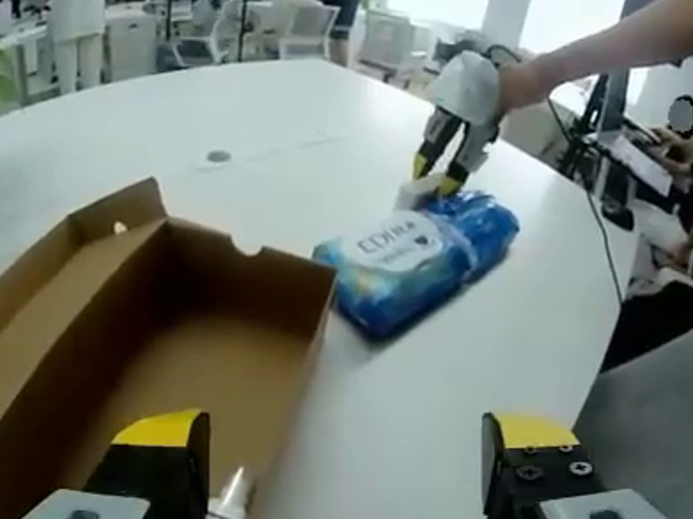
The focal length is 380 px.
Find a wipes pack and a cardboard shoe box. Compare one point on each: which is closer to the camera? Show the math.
Wipes pack: at (401, 266), depth: about 33.0 cm
Cardboard shoe box: at (133, 314), depth: about 27.0 cm
Compare the depths: 27.0 < 33.0
Closer: cardboard shoe box
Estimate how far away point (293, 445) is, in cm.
25.7
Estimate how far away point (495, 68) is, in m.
0.331
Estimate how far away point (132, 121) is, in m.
0.629
